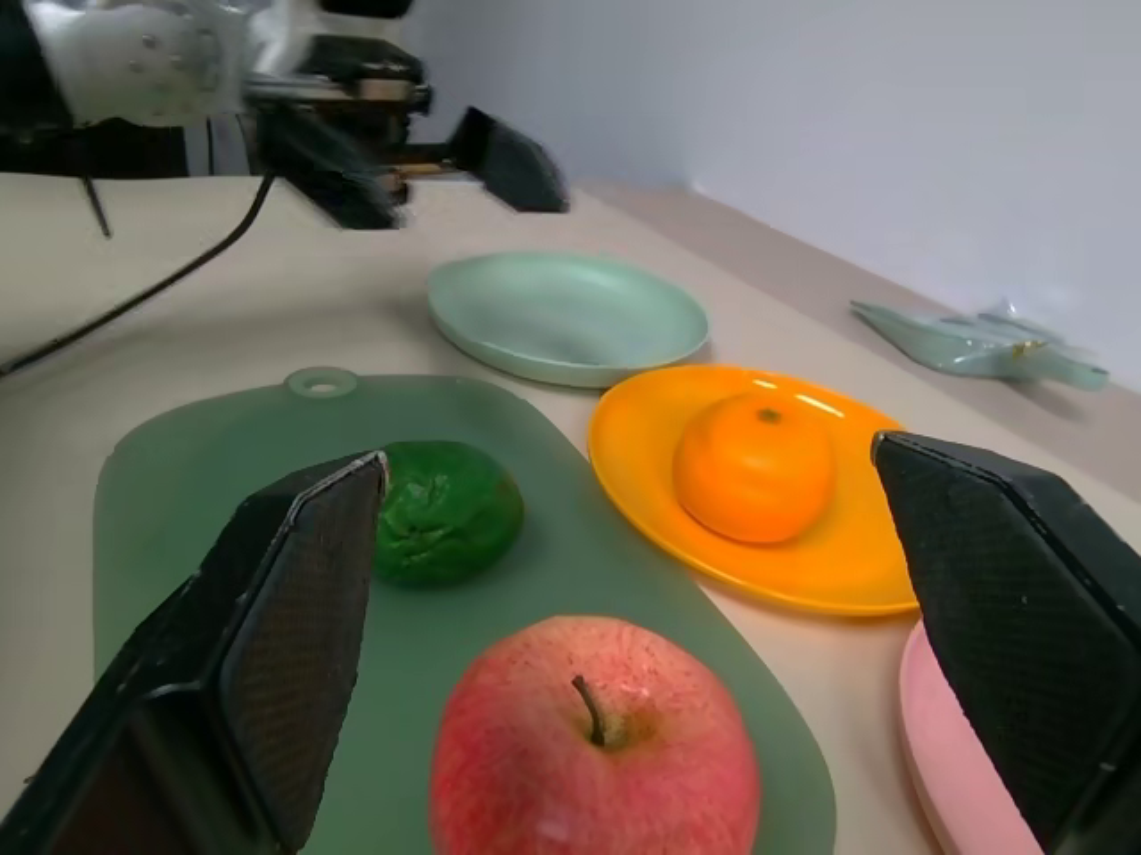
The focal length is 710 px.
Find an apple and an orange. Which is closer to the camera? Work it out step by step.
Apple: pixel (592, 740), depth ≈ 15.1 cm
Orange: pixel (755, 464), depth ≈ 30.7 cm
Comparison: 15.1 < 30.7
Closer to the camera: apple
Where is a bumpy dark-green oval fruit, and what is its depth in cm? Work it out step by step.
Pixel: (450, 521)
Opposite edges: (448, 442), (448, 583)
Apparent size = 583 − 442 = 141 px
Actual size ≈ 5.4 cm
Distance = focal length × actual size ÷ apparent size = 710 × 5.4 ÷ 141 = 27.2 cm
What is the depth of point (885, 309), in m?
0.580
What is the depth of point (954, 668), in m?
0.081
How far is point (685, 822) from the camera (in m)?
0.139
